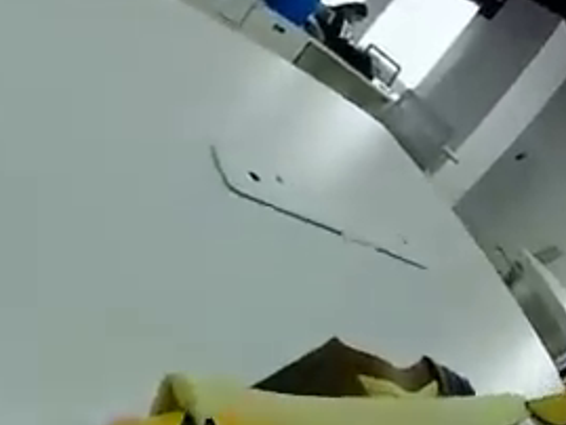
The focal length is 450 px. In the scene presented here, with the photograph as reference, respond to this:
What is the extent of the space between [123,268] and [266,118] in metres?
0.33

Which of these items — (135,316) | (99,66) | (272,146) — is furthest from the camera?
(272,146)

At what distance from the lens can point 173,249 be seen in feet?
0.71

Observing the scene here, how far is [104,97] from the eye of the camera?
0.937 feet

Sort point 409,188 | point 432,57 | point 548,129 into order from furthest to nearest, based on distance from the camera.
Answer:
point 432,57
point 548,129
point 409,188

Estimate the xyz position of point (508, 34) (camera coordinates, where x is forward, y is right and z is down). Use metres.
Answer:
(3.829, 2.356, -1.762)

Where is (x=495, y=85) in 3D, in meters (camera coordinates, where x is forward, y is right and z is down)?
(3.843, 2.107, -1.213)

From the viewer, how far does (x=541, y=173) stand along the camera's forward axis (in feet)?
14.55

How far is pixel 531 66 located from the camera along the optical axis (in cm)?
362.4

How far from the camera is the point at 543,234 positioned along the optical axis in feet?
14.07

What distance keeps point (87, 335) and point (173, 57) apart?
373 millimetres

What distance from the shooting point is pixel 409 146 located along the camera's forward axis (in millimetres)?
2817

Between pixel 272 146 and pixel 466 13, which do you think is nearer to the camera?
pixel 272 146

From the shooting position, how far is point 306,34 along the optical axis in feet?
7.76

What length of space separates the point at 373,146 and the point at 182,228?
0.64 metres

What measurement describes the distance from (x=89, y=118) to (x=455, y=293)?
445 mm

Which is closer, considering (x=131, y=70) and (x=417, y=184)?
(x=131, y=70)

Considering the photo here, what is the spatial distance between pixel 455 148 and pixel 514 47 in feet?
4.04

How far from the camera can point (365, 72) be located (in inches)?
110.60

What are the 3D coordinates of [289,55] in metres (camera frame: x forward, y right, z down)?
(2.403, 0.059, -0.878)

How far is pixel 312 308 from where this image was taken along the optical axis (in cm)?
26.4

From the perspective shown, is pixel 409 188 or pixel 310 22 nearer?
pixel 409 188

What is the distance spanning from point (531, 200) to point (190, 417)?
521.0 centimetres
